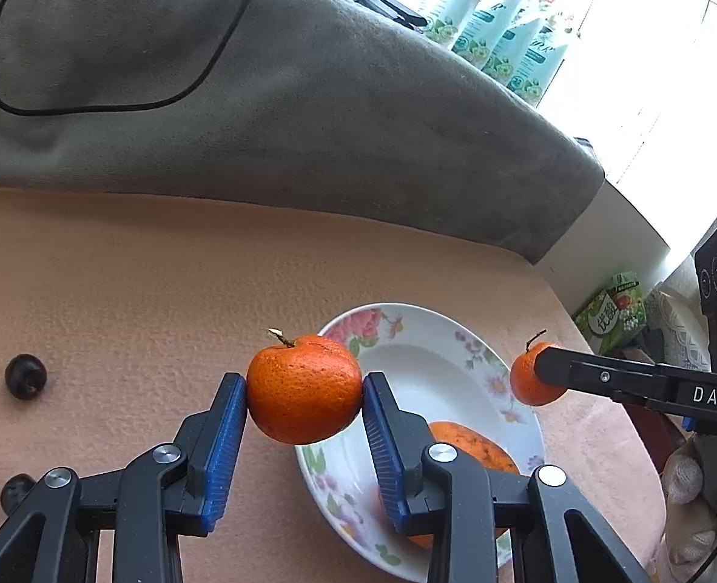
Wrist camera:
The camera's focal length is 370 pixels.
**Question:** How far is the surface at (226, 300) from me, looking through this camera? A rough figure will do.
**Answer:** Somewhere near 23 centimeters.

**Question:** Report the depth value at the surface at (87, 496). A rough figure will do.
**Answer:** Its depth is about 6 centimeters.

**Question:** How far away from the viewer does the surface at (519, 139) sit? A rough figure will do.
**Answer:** I'd estimate 34 centimeters.

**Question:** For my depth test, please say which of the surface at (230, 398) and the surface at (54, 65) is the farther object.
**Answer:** The surface at (54, 65), I'd say.

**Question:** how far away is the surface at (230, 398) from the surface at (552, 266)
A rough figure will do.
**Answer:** The distance is about 61 centimeters.

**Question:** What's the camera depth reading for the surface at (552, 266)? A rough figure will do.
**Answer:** Roughly 58 centimeters from the viewpoint.

